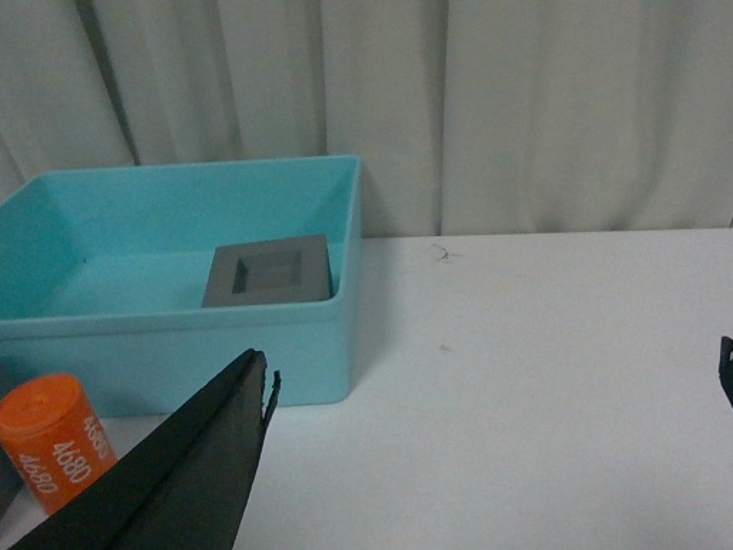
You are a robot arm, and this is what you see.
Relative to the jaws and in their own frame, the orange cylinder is 0.221 metres left, 0.185 metres down and 0.140 metres forward.
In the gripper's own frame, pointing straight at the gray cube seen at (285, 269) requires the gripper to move down.
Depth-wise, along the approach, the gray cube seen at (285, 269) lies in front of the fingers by 0.297 metres.
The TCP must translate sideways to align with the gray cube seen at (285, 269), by 0.122 metres left.
